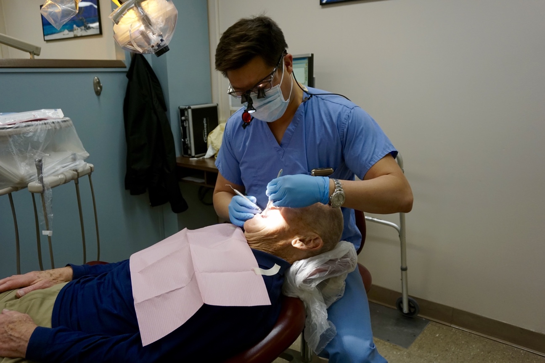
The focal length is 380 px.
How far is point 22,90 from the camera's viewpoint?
1.88 metres

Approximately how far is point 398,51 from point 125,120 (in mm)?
1618

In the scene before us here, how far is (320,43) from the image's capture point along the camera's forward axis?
87.6 inches

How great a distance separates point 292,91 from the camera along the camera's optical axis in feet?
4.48

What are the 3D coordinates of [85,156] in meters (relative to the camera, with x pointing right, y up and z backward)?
(-0.72, 0.10, -1.48)

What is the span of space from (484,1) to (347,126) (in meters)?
1.03

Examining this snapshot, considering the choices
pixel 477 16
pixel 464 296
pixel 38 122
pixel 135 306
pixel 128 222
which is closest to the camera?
pixel 135 306

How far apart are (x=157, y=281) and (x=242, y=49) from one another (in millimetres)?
724

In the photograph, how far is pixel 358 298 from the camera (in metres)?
1.27

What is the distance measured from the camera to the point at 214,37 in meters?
2.66

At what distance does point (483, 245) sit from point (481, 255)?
0.06 metres

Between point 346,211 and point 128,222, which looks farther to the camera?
point 128,222

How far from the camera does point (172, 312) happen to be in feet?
3.29

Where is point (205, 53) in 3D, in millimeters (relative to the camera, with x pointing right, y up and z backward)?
(-464, 892, -2674)

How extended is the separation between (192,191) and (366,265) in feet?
4.35

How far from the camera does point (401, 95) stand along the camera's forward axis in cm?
201

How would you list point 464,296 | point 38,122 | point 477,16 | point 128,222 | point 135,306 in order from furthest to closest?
1. point 128,222
2. point 464,296
3. point 477,16
4. point 38,122
5. point 135,306

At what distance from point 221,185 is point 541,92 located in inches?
57.2

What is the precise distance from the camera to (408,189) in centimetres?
122

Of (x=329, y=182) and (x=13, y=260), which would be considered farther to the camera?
(x=13, y=260)

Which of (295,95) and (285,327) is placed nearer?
(285,327)

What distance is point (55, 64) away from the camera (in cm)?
198

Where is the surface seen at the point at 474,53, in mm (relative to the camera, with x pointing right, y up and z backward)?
(942, 596, -1793)
